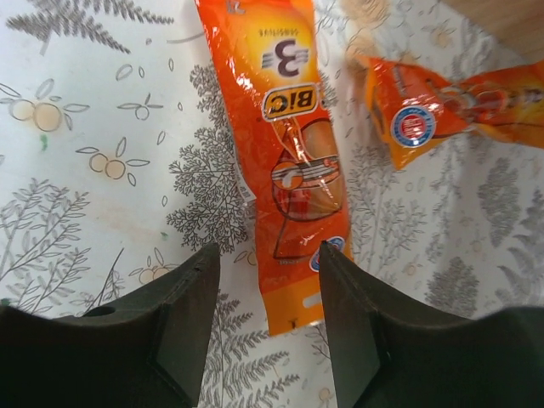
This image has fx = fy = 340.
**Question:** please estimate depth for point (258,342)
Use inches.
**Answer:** 8.1 in

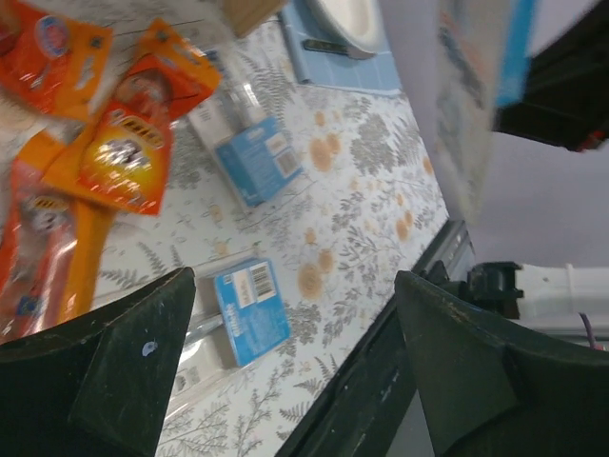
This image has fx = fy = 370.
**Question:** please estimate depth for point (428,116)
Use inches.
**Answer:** 31.1 in

